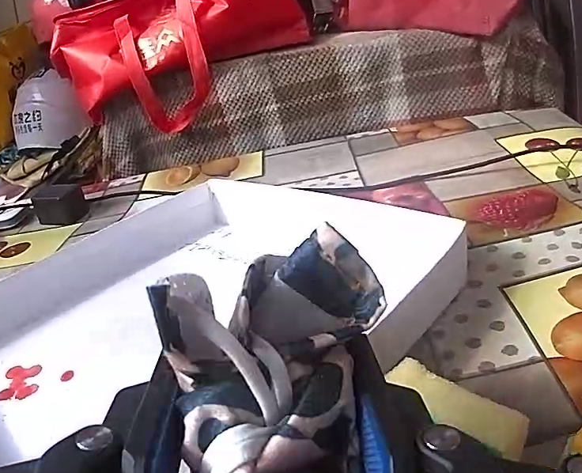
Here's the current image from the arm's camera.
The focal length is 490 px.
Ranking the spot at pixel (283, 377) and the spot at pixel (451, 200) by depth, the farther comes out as the spot at pixel (451, 200).
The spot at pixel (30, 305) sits 340 mm from the camera.
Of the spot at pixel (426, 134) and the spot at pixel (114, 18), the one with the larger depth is the spot at pixel (114, 18).
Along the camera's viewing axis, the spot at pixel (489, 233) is 342 mm out.
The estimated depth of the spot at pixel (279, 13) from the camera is 687 mm.
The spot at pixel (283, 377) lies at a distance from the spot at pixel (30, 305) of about 319 mm.
